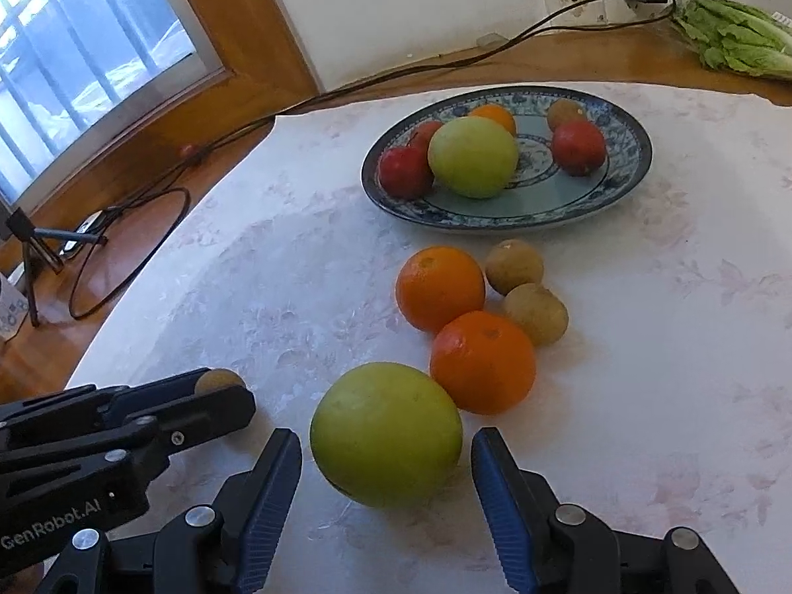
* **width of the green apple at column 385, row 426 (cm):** 4.2
